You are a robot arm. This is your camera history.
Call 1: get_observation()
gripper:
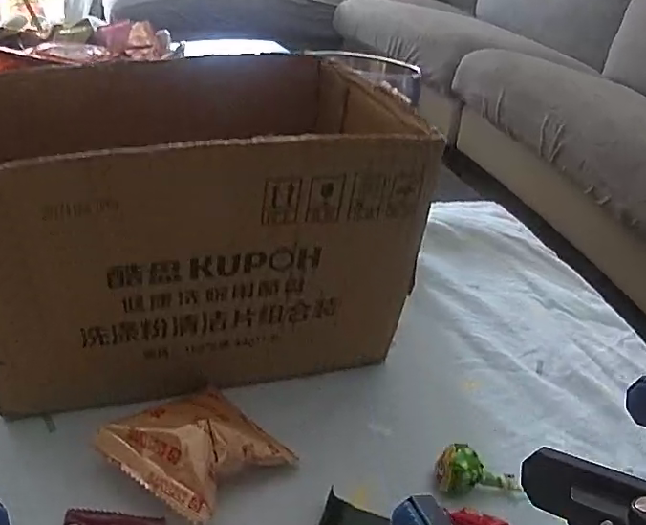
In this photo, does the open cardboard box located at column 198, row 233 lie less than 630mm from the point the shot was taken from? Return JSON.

{"result": true}

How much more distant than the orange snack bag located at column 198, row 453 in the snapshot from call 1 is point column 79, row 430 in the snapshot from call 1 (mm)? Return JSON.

{"result_mm": 37}

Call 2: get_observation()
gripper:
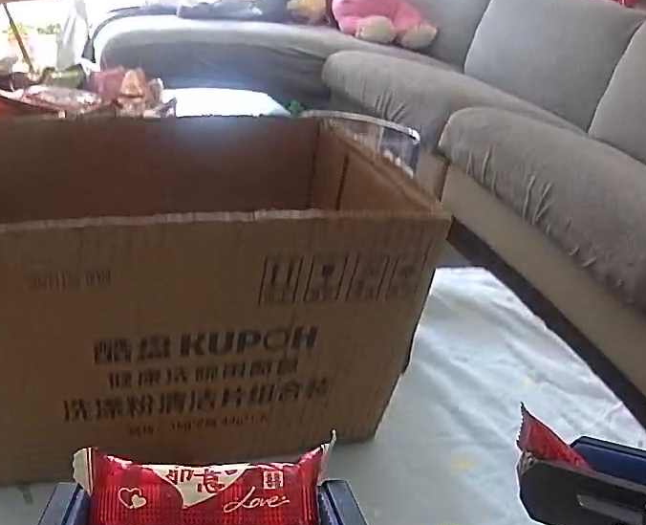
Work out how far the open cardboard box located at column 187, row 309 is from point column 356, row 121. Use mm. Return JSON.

{"result_mm": 289}

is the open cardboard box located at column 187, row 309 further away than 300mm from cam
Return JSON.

{"result": false}

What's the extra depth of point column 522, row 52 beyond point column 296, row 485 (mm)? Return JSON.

{"result_mm": 1763}

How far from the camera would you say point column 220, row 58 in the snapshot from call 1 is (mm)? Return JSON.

{"result_mm": 355}

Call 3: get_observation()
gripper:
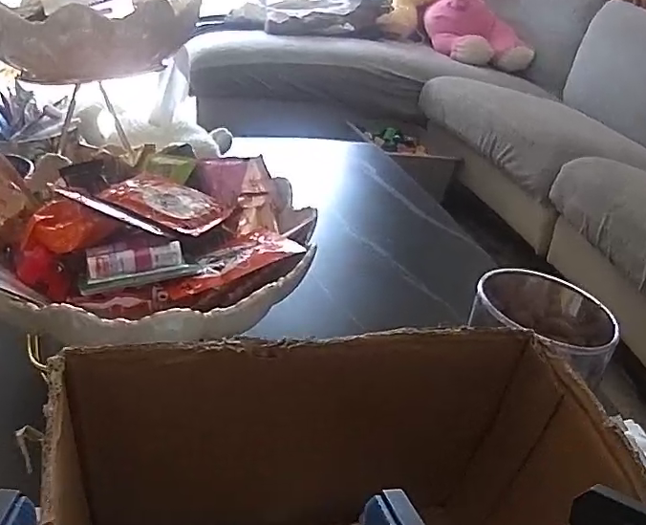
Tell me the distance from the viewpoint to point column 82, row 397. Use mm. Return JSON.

{"result_mm": 228}

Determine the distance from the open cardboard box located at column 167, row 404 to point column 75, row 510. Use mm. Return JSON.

{"result_mm": 61}

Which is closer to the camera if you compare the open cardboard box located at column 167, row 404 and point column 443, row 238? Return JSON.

{"result": "open cardboard box located at column 167, row 404"}

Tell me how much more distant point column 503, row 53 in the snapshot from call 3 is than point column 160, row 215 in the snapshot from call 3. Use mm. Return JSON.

{"result_mm": 1617}

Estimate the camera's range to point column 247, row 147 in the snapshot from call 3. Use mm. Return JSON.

{"result_mm": 942}

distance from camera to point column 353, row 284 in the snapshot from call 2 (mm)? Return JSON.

{"result_mm": 265}

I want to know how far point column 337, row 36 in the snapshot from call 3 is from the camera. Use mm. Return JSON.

{"result_mm": 1968}

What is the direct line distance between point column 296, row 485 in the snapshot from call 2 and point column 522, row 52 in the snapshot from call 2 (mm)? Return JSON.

{"result_mm": 2055}

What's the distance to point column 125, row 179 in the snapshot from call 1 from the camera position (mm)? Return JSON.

{"result_mm": 225}

